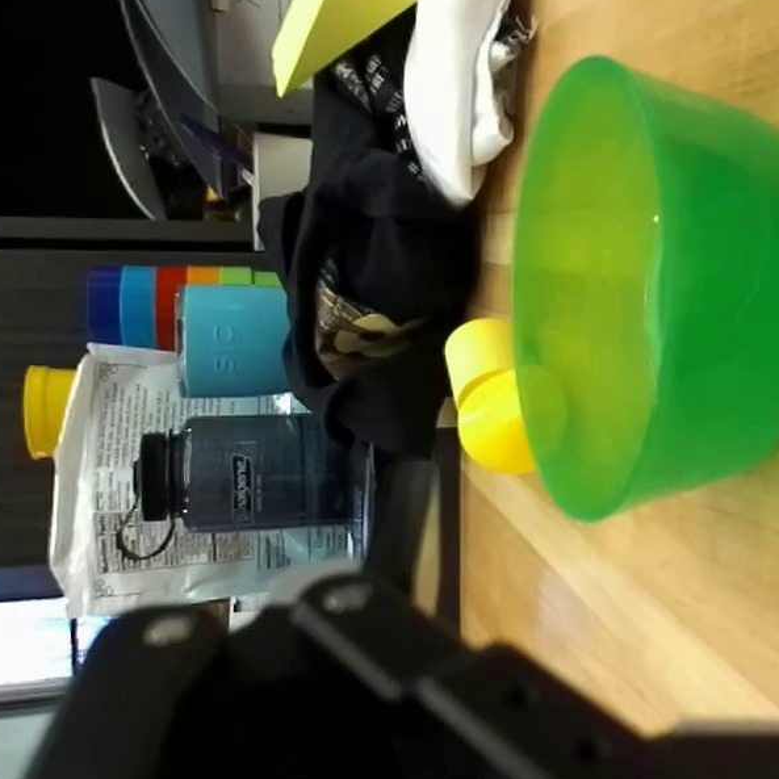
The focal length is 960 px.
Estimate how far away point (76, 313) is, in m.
1.10
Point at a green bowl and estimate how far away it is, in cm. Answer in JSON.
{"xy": [665, 210], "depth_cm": 19.8}
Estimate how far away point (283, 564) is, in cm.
78.7
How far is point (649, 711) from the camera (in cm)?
34.4
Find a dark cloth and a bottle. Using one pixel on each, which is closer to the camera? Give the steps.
Dark cloth: pixel (367, 241), depth ≈ 53.1 cm
Bottle: pixel (244, 473), depth ≈ 70.8 cm
Compare the depths: 53.1 < 70.8
Answer: dark cloth
